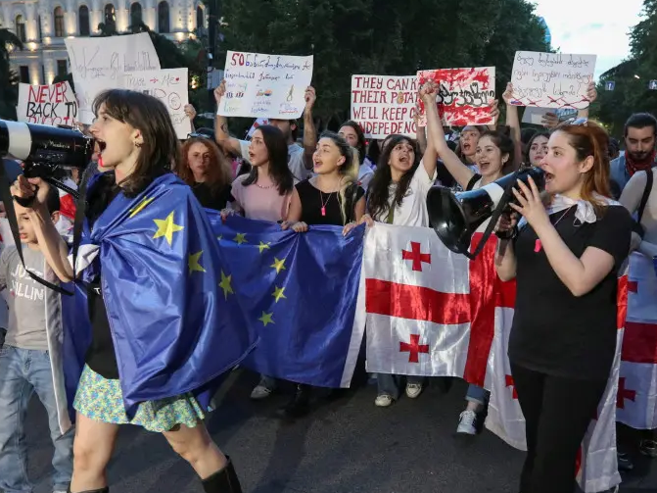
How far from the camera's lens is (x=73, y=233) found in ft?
7.90

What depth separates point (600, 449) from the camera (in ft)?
9.26

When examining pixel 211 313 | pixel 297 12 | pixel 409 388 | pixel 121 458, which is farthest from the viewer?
pixel 297 12

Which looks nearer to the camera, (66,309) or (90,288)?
(90,288)

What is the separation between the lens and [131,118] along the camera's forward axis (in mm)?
2359

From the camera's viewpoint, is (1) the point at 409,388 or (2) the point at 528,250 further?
(1) the point at 409,388

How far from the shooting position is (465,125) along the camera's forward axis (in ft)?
20.8

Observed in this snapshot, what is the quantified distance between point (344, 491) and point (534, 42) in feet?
172

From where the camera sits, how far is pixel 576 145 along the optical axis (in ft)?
7.75

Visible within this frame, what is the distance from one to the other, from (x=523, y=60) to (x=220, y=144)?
2.88 metres

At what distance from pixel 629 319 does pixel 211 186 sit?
2983 mm

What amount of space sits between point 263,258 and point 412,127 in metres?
2.37

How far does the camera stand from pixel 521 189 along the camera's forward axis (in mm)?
2238

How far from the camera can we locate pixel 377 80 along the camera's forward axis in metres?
6.66

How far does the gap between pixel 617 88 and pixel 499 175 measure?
51.1 meters

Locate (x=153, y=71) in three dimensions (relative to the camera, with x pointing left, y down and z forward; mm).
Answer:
(1545, -1549, 6107)

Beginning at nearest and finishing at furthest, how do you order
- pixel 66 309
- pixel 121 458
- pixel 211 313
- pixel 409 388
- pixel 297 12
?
pixel 211 313 → pixel 66 309 → pixel 121 458 → pixel 409 388 → pixel 297 12

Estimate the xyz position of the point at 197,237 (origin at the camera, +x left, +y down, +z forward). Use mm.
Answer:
(445, -27, 2302)

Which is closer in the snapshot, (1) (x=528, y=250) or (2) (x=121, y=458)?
(1) (x=528, y=250)

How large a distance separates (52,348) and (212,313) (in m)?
1.08

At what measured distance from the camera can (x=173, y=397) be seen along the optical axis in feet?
7.89

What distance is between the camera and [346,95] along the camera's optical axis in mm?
22001

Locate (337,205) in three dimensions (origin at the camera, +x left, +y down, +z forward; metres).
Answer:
(-0.07, -0.29, 4.81)
